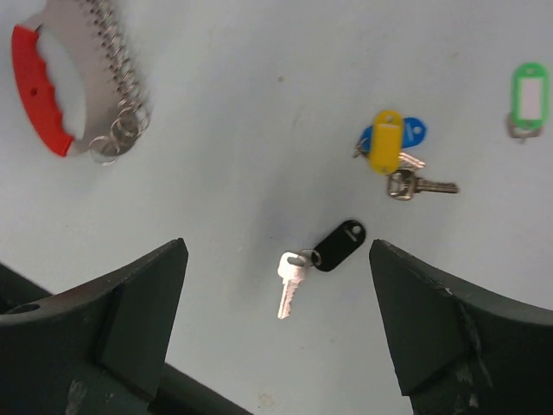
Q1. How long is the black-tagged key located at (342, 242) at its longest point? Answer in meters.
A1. 0.048 m

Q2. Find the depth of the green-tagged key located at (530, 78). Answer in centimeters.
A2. 24.5 cm

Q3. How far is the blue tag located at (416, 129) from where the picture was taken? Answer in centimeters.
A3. 25.5 cm

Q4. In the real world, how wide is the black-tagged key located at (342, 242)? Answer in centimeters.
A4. 2.2 cm

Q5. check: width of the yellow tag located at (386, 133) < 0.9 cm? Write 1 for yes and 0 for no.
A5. 0

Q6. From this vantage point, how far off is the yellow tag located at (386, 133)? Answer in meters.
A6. 0.251 m

